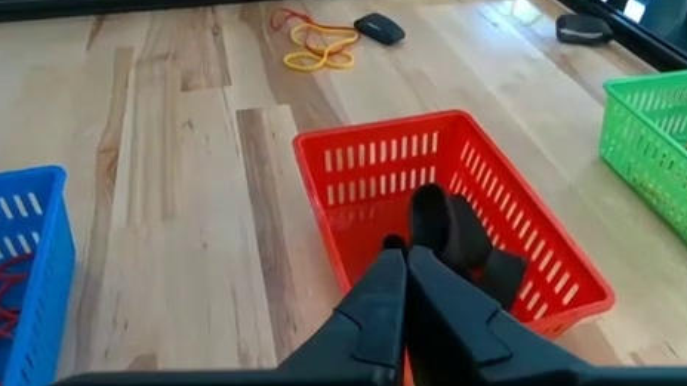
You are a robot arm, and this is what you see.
Give the depth of the spot at pixel (258,37) relative to the camera. Roughly is fine. Reply in plain English.

Roughly 49 centimetres from the viewpoint.

how far away is the spot at pixel (422,370) from the spot at pixel (210,309)
Roughly is fine. Reply in plain English.

Looks like 20 centimetres.

How far off is the spot at pixel (5,123) from the spot at pixel (9,240)? Roughly is fine. Reply in plain English.

Around 16 centimetres.

In this image, which is closer: the spot at pixel (178,24) or the spot at pixel (5,123)? Reply in plain English.

The spot at pixel (5,123) is the nearer one.

How much more depth does the spot at pixel (490,280) have than the spot at pixel (422,370)? Roughly is fine. Reply in plain English.

Approximately 15 centimetres.

